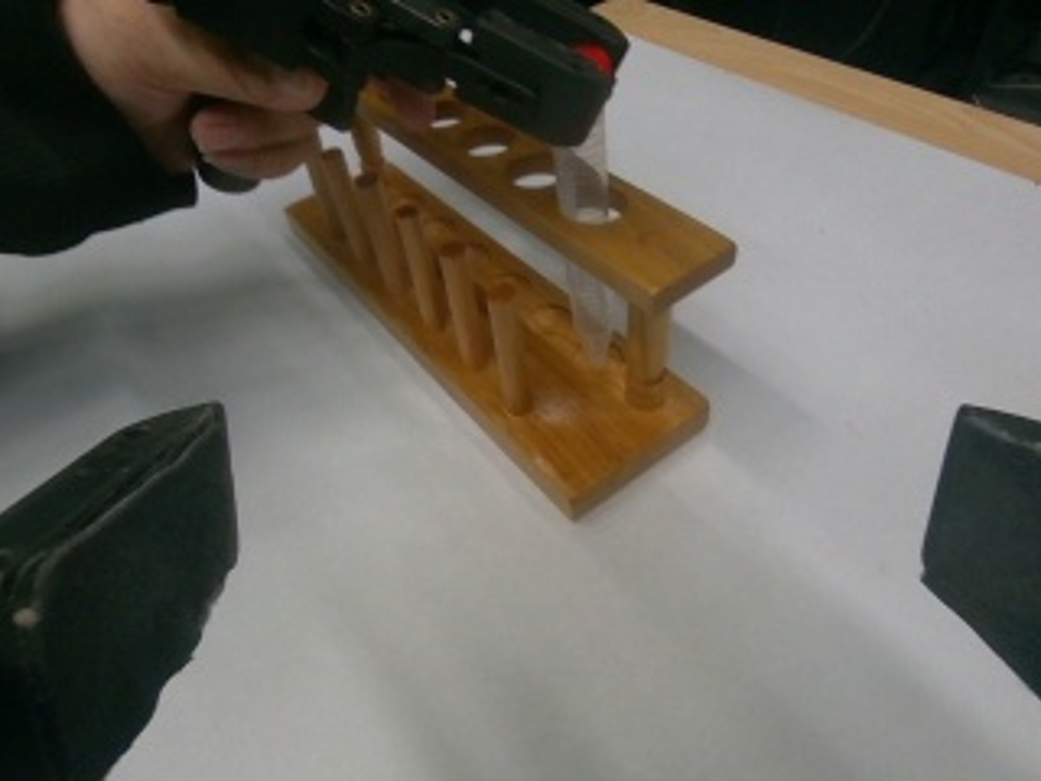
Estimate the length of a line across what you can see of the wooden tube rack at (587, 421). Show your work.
Real span: about 17.9 cm
Edges: (384, 104), (697, 430)
Apparent span = sqrt((697 - 384)^2 + (430 - 104)^2) = 452 px
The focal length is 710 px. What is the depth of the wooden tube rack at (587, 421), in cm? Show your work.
Depth = focal length * real span / apparent span = 710 * 17.9 / 452 = 28.1 cm
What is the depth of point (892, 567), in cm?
22.7
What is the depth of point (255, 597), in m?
0.239
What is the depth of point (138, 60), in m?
0.220
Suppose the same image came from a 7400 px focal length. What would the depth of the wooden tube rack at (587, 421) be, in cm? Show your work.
Depth = focal length * real span / apparent span = 7400 * 17.9 / 452 = 293.1 cm
